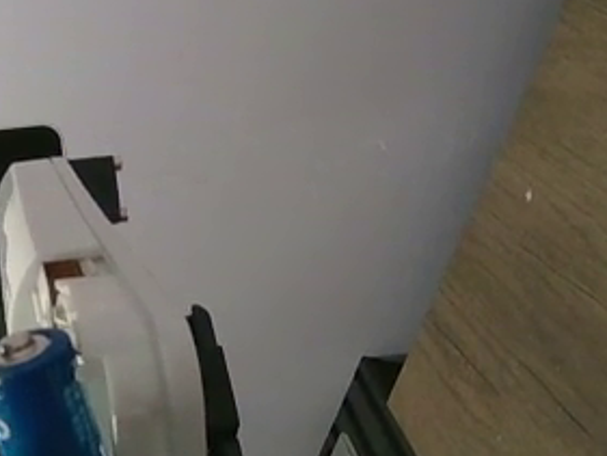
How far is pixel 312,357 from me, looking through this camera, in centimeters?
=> The camera is 74.4 cm from pixel 312,357.
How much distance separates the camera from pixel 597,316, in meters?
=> Close to 0.494 m.
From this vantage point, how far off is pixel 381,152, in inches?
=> Roughly 26.4 in.
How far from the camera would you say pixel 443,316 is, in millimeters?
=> Around 637 mm.
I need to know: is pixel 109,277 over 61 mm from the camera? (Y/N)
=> Y
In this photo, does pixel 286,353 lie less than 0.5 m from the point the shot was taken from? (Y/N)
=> N
